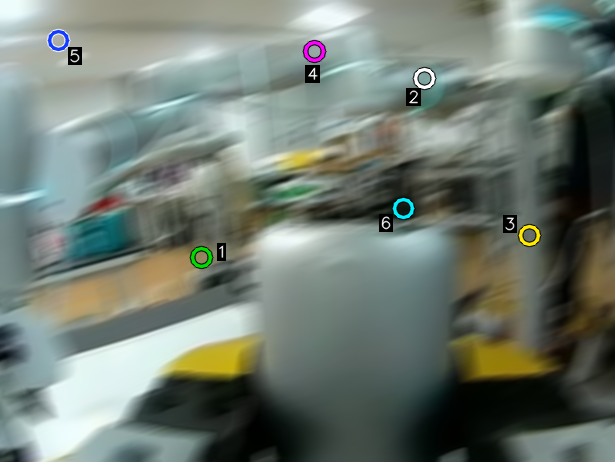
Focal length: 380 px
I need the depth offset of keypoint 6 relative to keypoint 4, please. about 1.84 meters
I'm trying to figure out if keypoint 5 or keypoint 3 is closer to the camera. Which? keypoint 3
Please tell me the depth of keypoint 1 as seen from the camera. about 4.16 meters
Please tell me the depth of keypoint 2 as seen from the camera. about 0.83 meters
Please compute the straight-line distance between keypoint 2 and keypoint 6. about 1.77 meters
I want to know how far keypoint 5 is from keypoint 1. about 2.84 meters
